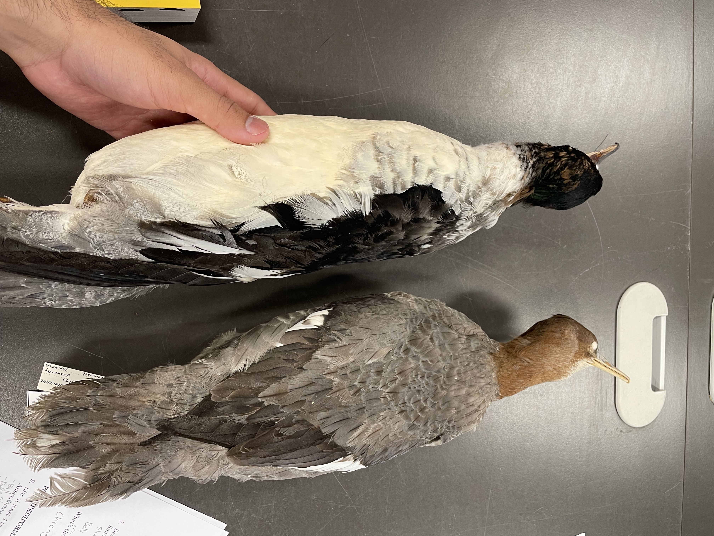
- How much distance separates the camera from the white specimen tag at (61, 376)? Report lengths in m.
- 0.443 m
